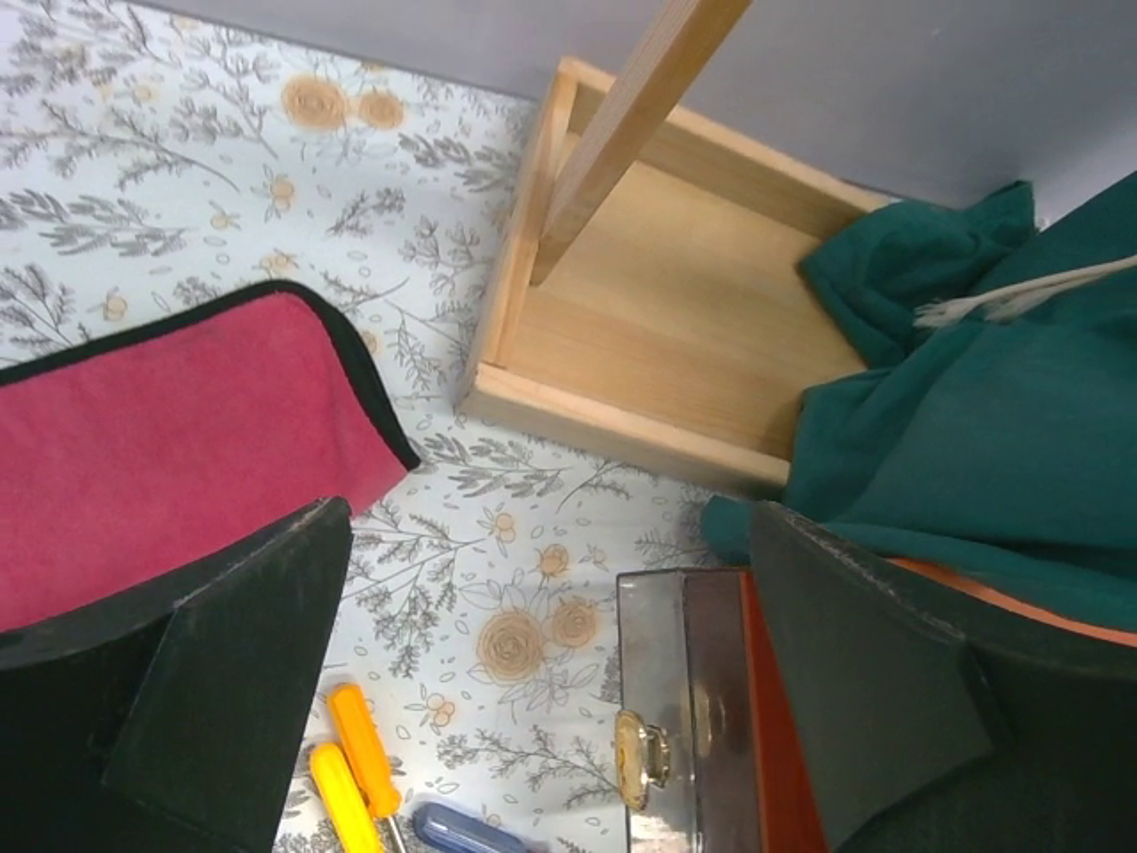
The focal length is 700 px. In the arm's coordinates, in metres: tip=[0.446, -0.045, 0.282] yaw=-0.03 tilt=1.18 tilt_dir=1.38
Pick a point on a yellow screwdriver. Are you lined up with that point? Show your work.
Yellow screwdriver: at (368, 763)
Spot straight below the gripper: (387, 586)
Offset right in the picture ≈ -0.005 m
Offset up in the picture ≈ -0.088 m
Picture right, in the arm's axes = (cos(yaw), sin(yaw)) = (cos(-0.03), sin(-0.03)) = (1.000, -0.030)
Picture up, in the arm's axes = (-sin(yaw), cos(yaw)) = (0.030, 1.000)
Move = offset right × picture right + offset up × picture up = -0.005 × (1.000, -0.030) + (-0.088) × (0.030, 1.000) = (-0.008, -0.088) m
Goal = tip + move = (0.446, -0.045) + (-0.008, -0.088) = (0.438, -0.133) m
Distance to move = √((-0.008)² + (-0.088)²) = 0.088 m
Lined up (within 0.02 m)? 0.088 ≥ 0.02, so no
